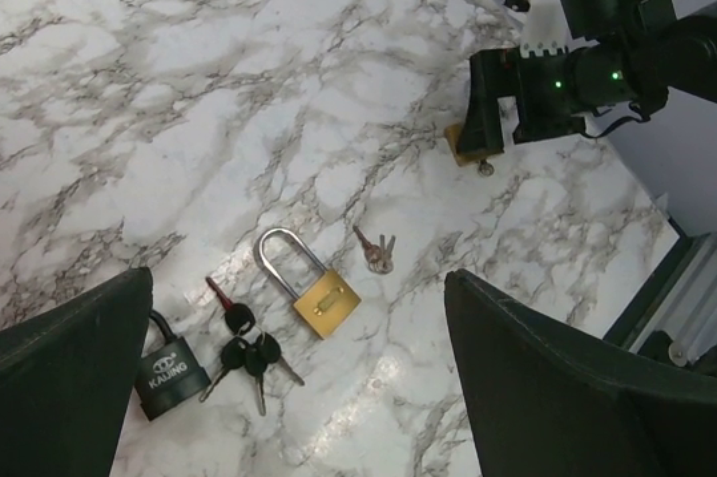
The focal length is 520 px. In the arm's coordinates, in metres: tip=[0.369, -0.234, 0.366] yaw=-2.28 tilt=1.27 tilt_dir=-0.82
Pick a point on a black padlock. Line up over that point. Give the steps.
Black padlock: at (172, 374)
Where the gripper would land: (182, 370)
Error right in the image ~ -0.007 m
Error up in the image ~ -0.002 m
Image right, in the arm's axes = (cos(yaw), sin(yaw)) = (cos(-2.28), sin(-2.28)) = (-0.651, -0.759)
Image up, in the arm's axes = (-sin(yaw), cos(yaw)) = (0.759, -0.651)
Move = error right * image right + error up * image up = -0.007 * (-0.651, -0.759) + (-0.002) * (0.759, -0.651) = (0.003, 0.007) m
Target = tip + move = (0.369, -0.234) + (0.003, 0.007) = (0.372, -0.227) m
Distance to move = sqrt(0.003**2 + 0.007**2) = 0.008 m
Lined up already (within 0.02 m)? 0.008 < 0.02, so yes
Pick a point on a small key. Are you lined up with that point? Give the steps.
Small key: at (266, 343)
Where the gripper would land: (182, 370)
Error right in the image ~ 0.074 m
Error up in the image ~ 0.028 m
Image right, in the arm's axes = (cos(yaw), sin(yaw)) = (cos(-2.28), sin(-2.28)) = (-0.651, -0.759)
Image up, in the arm's axes = (-sin(yaw), cos(yaw)) = (0.759, -0.651)
Move = error right * image right + error up * image up = 0.074 * (-0.651, -0.759) + 0.028 * (0.759, -0.651) = (-0.027, -0.074) m
Target = tip + move = (0.369, -0.234) + (-0.027, -0.074) = (0.342, -0.308) m
Distance to move = sqrt((-0.027)**2 + (-0.074)**2) = 0.079 m
Lined up (within 0.02 m)? 0.079 >= 0.02, so no
